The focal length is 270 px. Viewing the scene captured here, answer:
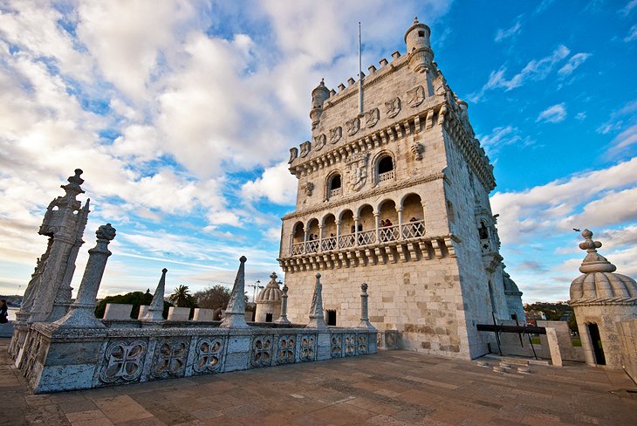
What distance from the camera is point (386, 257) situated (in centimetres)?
1545

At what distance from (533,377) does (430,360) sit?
3.18 meters

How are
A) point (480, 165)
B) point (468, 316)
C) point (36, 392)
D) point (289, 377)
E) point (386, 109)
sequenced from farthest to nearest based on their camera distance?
point (480, 165) > point (386, 109) > point (468, 316) > point (289, 377) > point (36, 392)

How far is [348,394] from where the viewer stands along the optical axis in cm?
516

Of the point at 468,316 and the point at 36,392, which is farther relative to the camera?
the point at 468,316

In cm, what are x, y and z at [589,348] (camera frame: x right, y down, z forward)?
(1024, 513, 1027)

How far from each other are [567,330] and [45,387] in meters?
17.4

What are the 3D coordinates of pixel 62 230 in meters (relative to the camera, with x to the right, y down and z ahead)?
(-7.82, 0.55, 8.30)

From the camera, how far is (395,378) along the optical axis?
6746mm

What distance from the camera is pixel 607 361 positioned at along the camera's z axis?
963 cm

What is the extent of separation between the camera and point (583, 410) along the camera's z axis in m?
4.89

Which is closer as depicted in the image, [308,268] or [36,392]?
[36,392]

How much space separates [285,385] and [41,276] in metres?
8.13

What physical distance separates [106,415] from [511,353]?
1710cm

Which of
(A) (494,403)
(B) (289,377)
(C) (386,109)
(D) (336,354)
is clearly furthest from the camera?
(C) (386,109)

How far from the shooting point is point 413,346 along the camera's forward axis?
43.0 ft

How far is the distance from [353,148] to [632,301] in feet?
50.2

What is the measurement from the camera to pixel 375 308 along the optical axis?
14945 mm

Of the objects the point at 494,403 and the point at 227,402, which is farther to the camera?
the point at 494,403

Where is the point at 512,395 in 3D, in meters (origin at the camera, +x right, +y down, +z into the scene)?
(4.16, 3.90, 5.82)

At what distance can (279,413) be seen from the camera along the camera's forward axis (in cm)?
399

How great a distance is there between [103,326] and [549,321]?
1733 cm

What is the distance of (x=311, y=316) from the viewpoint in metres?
9.31
